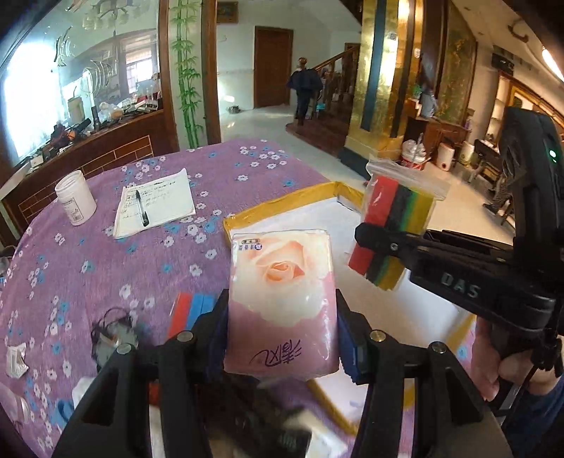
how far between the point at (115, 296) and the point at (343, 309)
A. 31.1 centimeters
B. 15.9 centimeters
A.
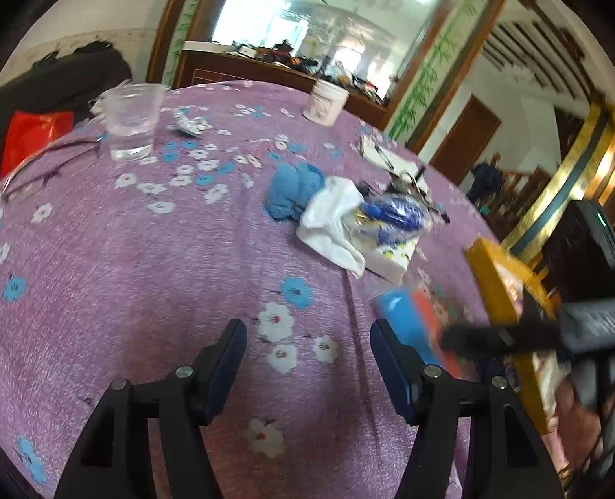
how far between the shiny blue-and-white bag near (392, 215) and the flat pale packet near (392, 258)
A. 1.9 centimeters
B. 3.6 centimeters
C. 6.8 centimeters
B.
